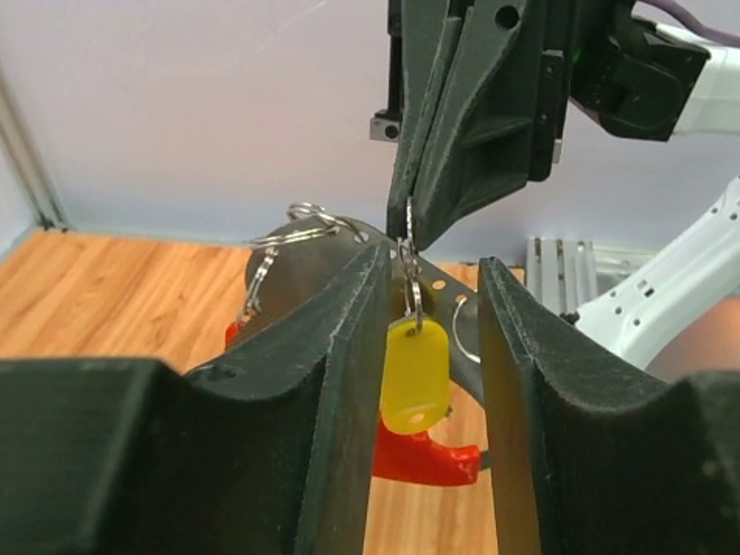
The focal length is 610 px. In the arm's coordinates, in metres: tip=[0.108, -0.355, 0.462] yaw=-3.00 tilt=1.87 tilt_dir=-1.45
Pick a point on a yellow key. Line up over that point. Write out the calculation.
Yellow key: at (415, 373)
Going straight down, the gripper lands at: (434, 403)
Gap right in the image: about -0.006 m
Gap up in the image: about 0.004 m
Image right, in the arm's axes = (cos(yaw), sin(yaw)) = (cos(-3.00), sin(-3.00)) = (-0.990, -0.141)
Image up, in the arm's axes = (-sin(yaw), cos(yaw)) = (0.141, -0.990)
Move = gap right * image right + gap up * image up = -0.006 * (-0.990, -0.141) + 0.004 * (0.141, -0.990) = (0.007, -0.003) m
Target = tip + move = (0.108, -0.355) + (0.007, -0.003) = (0.115, -0.358) m
Distance to move = sqrt(0.007^2 + (-0.003)^2) = 0.008 m
Lined up to begin with (within 0.02 m)? 0.008 < 0.02, so yes
